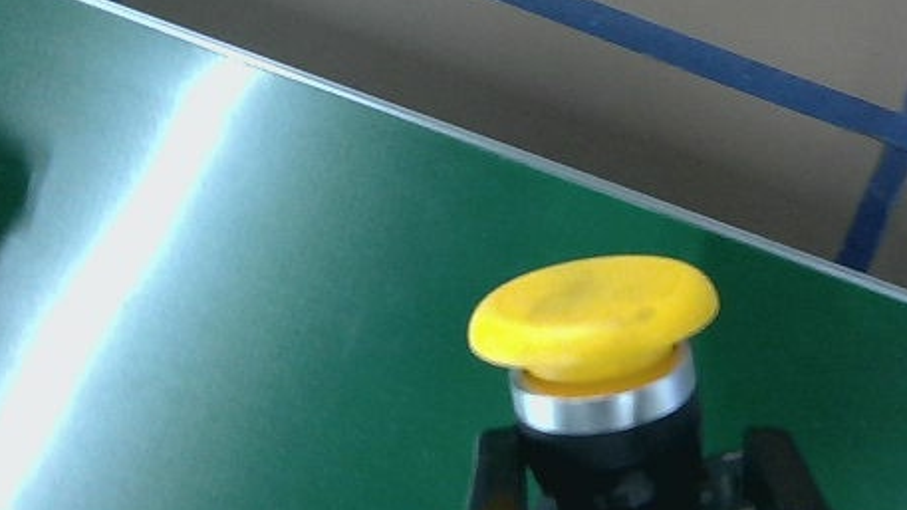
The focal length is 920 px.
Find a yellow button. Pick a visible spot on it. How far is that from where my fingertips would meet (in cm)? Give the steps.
Where the fingertips would meet: pixel (633, 483), depth ≈ 16.0 cm
Yellow button: pixel (576, 324), depth ≈ 14.7 cm
Ahead = object depth - fingertip depth = 14.7 - 16.0 = -1.3 cm
Right of the fingertips ≈ -1.0 cm
Down from the fingertips ≈ -3.0 cm
Distance = √(ahead² + right² + down²) = √((-1.3)² + (-1.0)² + (-3.0)²) = 3.4 cm
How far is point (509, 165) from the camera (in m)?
0.213
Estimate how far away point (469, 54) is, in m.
0.283
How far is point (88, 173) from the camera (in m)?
0.217
